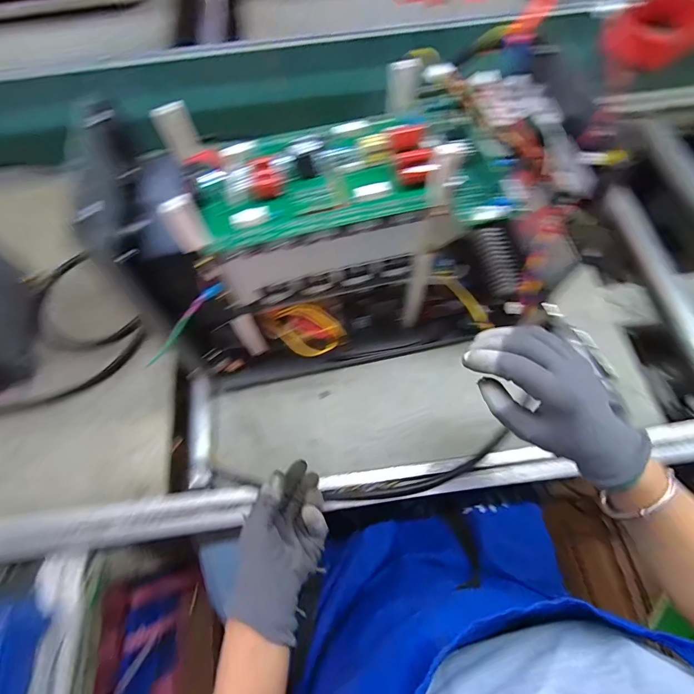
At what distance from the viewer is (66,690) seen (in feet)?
1.243

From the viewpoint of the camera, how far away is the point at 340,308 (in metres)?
0.537

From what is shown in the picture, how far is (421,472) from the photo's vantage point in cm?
48.8

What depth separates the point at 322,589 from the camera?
472 mm

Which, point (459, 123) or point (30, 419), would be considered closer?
point (459, 123)

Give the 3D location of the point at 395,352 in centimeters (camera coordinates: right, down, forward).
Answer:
(7.3, 0.8, 55.1)

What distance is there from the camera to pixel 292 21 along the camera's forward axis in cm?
100.5

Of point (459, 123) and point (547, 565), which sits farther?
point (547, 565)

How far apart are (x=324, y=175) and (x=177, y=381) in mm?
358

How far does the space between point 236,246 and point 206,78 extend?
84.2 centimetres

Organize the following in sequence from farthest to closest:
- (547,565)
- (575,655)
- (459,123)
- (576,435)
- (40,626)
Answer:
(547,565) → (40,626) → (459,123) → (576,435) → (575,655)

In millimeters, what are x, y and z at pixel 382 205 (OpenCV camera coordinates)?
(32, -129, 335)

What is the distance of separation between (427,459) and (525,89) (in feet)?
1.408

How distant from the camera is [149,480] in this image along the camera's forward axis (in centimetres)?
48.8

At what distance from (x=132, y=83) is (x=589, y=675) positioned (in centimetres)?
120.0

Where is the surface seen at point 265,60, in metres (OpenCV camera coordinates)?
(-0.199, -0.702, 0.902)

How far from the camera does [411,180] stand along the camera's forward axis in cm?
32.5

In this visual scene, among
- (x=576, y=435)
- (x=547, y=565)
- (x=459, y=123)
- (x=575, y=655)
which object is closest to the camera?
(x=575, y=655)

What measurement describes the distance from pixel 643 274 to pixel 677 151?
0.283 metres

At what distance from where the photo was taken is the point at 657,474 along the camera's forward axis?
0.315 metres

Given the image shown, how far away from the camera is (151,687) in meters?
0.573

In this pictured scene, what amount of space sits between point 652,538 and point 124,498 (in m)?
0.585

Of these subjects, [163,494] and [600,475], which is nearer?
[600,475]
